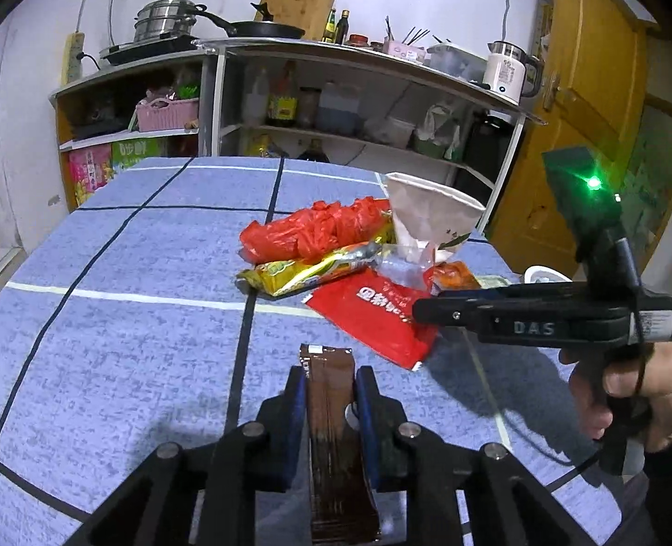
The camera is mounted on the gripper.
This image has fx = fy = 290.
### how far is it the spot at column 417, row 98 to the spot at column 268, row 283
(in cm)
About 129.1cm apart.

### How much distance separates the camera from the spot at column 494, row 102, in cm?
Around 76.4cm.

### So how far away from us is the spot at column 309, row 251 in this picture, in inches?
Somewhere near 8.2in.

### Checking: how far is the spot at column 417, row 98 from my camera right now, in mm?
The depth is 1101mm.

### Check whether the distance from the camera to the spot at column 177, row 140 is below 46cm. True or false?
False.

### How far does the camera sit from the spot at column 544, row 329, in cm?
Roughly 10.1cm.

